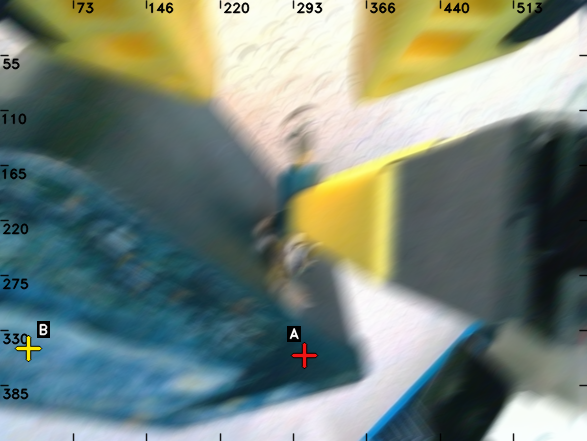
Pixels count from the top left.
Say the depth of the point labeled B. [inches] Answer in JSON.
{"estimate_in": 4.6}
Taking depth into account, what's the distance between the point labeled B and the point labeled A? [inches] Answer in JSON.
{"estimate_in": 3.8}
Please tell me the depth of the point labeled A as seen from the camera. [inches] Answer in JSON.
{"estimate_in": 5.6}
